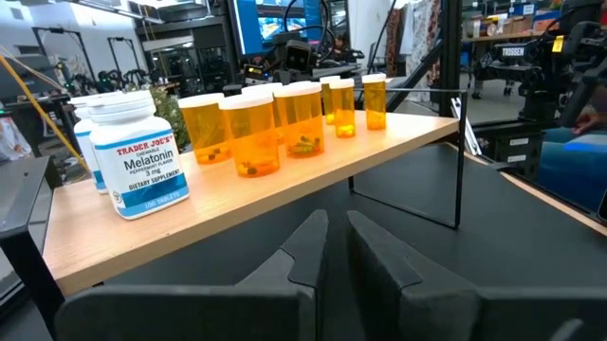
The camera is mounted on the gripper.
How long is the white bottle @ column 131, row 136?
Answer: 78 mm
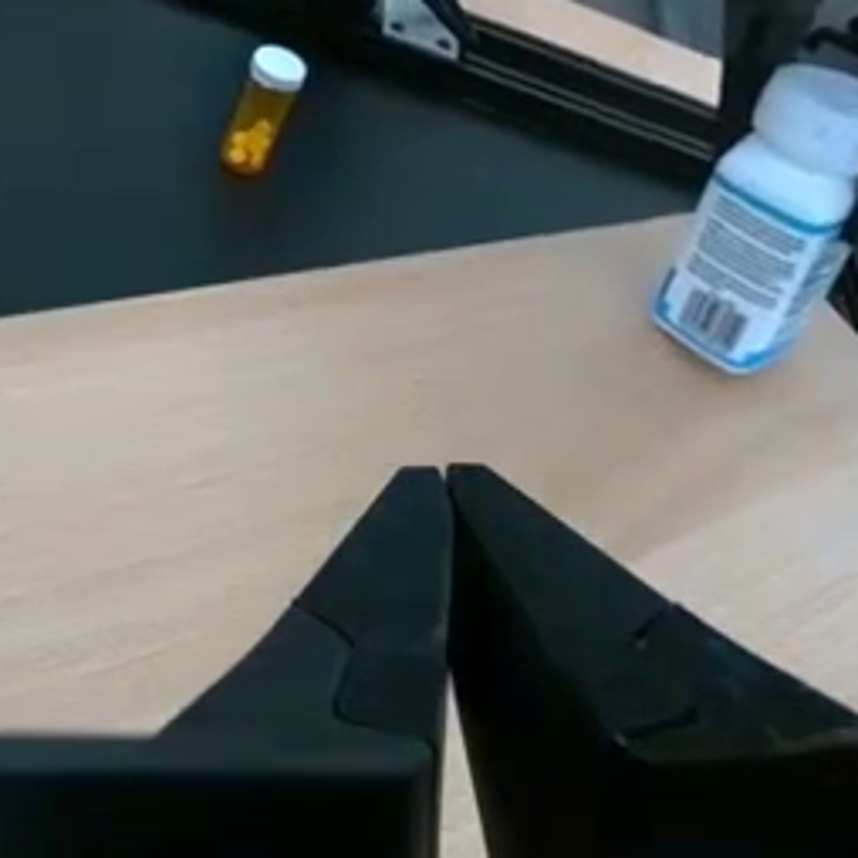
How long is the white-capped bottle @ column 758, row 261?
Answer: 90 mm
